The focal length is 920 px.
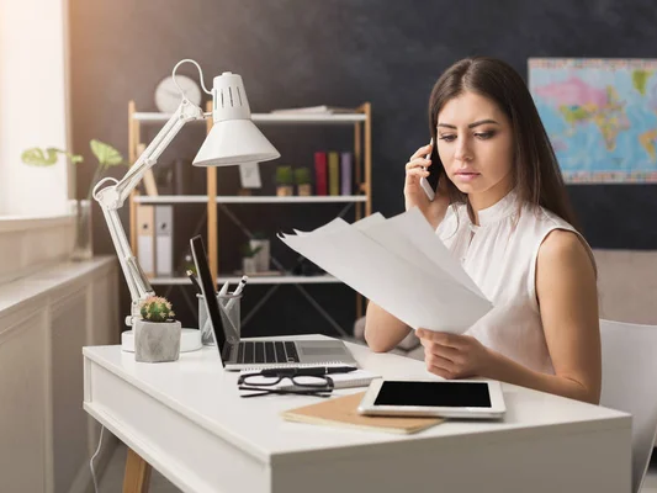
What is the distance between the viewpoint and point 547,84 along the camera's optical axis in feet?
15.9

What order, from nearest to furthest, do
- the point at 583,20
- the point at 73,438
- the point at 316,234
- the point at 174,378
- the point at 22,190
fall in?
the point at 316,234, the point at 174,378, the point at 73,438, the point at 22,190, the point at 583,20

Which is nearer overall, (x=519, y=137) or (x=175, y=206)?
(x=519, y=137)

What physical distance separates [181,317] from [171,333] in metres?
2.89

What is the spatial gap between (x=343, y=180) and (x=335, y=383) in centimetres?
295

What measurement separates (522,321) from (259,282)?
290 cm

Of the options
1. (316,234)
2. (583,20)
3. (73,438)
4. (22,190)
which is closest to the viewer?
(316,234)

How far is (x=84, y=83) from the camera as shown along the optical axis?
4.59m

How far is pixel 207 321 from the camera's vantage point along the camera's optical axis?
2.07 meters

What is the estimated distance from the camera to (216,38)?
15.3 ft

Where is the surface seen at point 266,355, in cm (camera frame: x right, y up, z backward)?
(-12, -22, -184)

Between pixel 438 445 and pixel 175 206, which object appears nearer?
pixel 438 445

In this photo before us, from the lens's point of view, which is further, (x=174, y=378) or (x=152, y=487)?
(x=152, y=487)

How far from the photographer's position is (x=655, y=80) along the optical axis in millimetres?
4892

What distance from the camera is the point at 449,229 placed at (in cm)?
208

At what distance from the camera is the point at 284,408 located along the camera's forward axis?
1.38 metres

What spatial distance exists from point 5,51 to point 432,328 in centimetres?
313

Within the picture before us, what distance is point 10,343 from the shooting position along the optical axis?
216 centimetres

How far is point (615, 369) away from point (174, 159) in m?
3.04

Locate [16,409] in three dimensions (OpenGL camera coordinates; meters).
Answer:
(-0.74, -0.39, -2.21)

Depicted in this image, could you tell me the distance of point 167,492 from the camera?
10.9 ft

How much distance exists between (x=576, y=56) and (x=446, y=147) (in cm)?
327

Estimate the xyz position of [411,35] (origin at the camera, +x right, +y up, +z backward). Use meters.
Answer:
(0.43, 1.10, -4.79)
